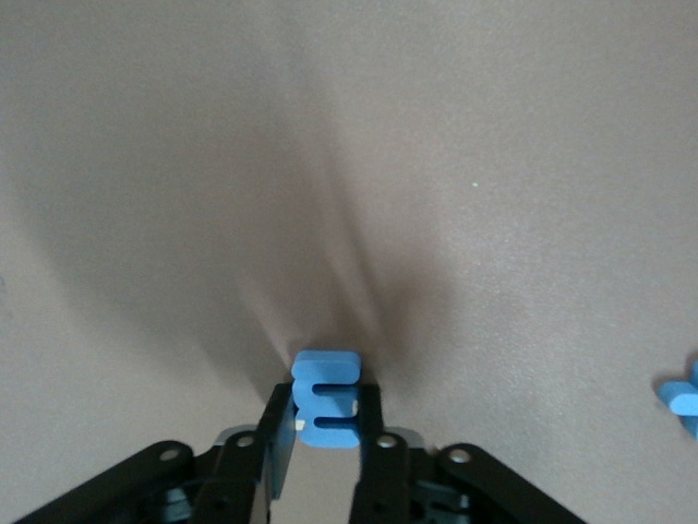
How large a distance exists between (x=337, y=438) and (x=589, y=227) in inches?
4.37

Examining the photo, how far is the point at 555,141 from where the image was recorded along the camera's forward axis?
4.96 inches

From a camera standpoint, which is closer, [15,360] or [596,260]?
[596,260]

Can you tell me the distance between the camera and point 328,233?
0.456ft

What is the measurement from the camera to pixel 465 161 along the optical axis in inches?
5.10

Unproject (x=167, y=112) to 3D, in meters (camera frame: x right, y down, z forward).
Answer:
(-0.058, -0.048, 0.131)

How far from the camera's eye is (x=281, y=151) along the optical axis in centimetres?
13.2

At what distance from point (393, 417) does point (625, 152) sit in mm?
117

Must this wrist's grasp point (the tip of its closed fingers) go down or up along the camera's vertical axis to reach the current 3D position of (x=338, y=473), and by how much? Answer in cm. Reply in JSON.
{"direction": "down", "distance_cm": 2.0}

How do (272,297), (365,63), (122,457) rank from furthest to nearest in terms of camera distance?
(122,457) → (272,297) → (365,63)

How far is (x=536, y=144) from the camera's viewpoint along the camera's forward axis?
127mm

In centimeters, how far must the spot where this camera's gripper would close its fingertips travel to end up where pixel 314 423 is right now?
1.4

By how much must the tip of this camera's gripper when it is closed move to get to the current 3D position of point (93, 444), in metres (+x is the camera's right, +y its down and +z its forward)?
(-0.095, 0.010, 0.006)

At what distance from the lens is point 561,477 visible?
0.161m

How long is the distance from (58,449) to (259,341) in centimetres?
10.1

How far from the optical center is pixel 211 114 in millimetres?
130

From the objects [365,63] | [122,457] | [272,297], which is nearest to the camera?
[365,63]

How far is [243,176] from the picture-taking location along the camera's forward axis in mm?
135

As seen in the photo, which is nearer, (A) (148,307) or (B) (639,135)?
(B) (639,135)

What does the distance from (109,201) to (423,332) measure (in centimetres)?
11.5

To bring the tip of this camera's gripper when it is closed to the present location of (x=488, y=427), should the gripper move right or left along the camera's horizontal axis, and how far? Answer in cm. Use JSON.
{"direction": "right", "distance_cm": 6.1}

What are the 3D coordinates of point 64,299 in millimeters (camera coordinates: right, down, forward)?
(-105, 12, 152)

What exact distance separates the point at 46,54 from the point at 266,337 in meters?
0.112

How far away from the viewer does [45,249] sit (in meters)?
0.147

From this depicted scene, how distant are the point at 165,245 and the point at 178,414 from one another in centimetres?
6.8

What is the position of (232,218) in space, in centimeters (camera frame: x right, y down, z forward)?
(-4.0, -1.6, 14.0)

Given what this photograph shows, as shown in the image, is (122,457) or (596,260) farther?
(122,457)
